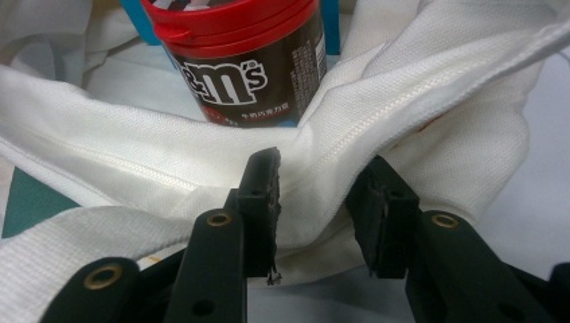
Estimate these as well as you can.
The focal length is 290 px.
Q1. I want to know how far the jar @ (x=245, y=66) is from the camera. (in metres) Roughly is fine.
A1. 0.10

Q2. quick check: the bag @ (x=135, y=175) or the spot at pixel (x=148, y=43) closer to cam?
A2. bag @ (x=135, y=175)

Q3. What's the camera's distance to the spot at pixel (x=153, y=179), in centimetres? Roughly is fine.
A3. 11

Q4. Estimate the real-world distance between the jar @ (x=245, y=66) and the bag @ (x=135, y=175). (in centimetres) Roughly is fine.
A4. 7

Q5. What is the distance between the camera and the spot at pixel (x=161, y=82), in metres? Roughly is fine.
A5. 0.20

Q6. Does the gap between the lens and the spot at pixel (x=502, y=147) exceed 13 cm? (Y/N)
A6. N.

